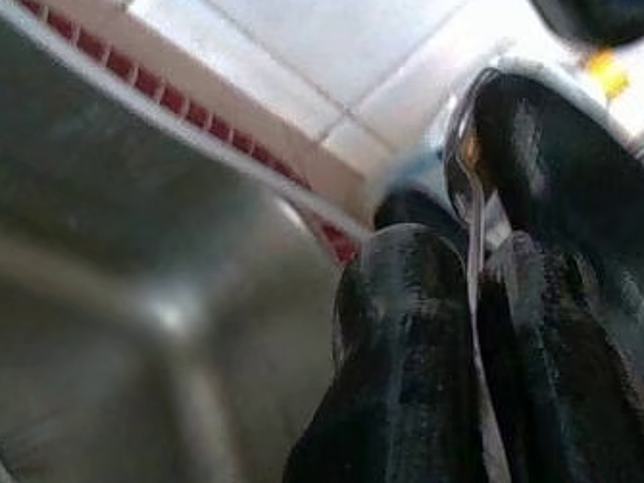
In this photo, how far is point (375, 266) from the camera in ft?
0.30

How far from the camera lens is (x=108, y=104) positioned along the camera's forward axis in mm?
450

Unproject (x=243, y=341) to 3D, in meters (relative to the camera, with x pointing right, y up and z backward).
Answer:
(-0.054, -0.070, -0.552)

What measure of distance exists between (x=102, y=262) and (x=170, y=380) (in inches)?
3.63

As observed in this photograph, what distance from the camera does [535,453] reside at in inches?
2.52

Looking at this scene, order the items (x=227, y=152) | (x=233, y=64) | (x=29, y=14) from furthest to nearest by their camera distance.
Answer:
1. (x=233, y=64)
2. (x=227, y=152)
3. (x=29, y=14)

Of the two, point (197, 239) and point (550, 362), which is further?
point (197, 239)

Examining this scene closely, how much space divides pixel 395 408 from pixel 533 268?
30 mm

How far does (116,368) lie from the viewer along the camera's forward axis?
53.0cm

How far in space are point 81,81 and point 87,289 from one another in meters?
0.16

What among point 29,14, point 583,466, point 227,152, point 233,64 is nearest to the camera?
point 583,466

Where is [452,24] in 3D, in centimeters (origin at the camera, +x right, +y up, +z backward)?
(10.4, 17.2, -60.4)

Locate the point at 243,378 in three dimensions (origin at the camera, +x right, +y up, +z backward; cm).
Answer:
(-5.3, -9.4, -54.4)

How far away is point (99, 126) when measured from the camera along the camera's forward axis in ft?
1.50

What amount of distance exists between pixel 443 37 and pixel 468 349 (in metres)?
0.57

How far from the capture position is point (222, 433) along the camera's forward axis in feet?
1.74

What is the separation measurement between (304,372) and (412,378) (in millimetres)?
456

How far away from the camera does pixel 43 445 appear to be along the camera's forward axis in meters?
0.45

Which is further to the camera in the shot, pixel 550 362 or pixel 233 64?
pixel 233 64

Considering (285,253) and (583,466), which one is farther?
(285,253)

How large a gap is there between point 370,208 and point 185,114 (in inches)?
6.63

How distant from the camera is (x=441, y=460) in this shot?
0.198 ft

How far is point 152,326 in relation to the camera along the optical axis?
0.56 m
